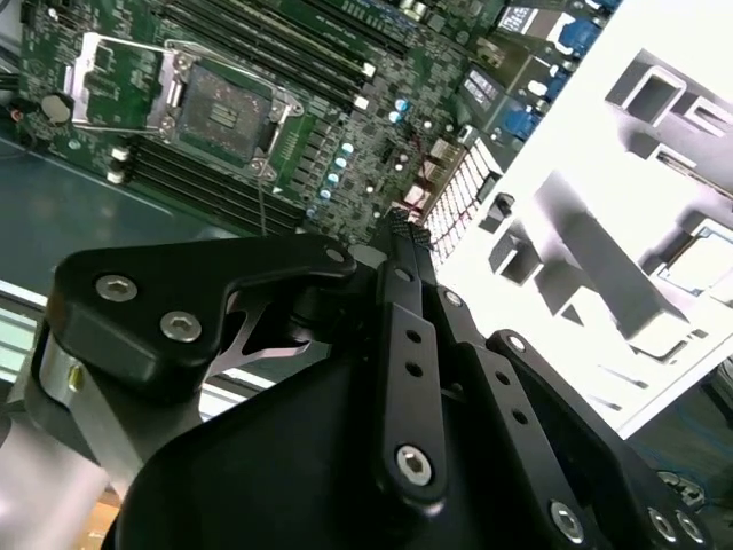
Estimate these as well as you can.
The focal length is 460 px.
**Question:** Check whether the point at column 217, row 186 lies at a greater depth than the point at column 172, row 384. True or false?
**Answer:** True

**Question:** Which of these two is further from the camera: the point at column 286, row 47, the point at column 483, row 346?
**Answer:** The point at column 286, row 47

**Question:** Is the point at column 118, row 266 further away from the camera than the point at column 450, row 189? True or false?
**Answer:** False

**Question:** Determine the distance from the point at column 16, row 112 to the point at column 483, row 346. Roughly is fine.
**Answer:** About 376 mm

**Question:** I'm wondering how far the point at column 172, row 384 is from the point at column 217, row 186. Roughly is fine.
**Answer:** About 317 mm

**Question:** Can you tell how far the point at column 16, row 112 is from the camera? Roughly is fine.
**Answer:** About 324 mm

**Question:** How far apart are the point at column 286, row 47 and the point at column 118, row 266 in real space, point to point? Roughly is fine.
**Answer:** About 275 mm

